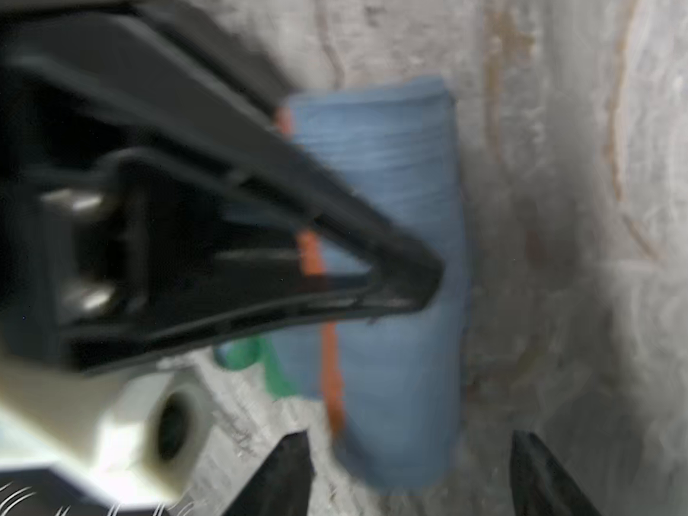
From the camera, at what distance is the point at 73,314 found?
0.290 feet

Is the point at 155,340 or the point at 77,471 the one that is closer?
the point at 155,340

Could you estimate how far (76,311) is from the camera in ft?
0.289

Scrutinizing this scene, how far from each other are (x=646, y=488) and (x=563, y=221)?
0.234ft

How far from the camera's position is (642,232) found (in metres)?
0.070

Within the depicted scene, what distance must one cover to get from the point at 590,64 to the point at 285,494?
95 millimetres

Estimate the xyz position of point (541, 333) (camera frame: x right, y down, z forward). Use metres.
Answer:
(0.051, 0.018, 0.096)

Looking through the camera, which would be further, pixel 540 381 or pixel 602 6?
pixel 540 381

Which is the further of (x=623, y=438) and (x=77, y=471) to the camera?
(x=77, y=471)

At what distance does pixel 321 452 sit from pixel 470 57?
19.1 centimetres

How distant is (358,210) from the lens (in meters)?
0.082

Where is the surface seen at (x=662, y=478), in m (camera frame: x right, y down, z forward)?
(0.079, 0.051, 0.090)

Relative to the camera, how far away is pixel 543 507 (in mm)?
70

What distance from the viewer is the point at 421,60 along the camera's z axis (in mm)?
87

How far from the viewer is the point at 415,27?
8.4 centimetres

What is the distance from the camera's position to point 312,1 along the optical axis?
10.0 centimetres

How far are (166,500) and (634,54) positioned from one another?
0.166m
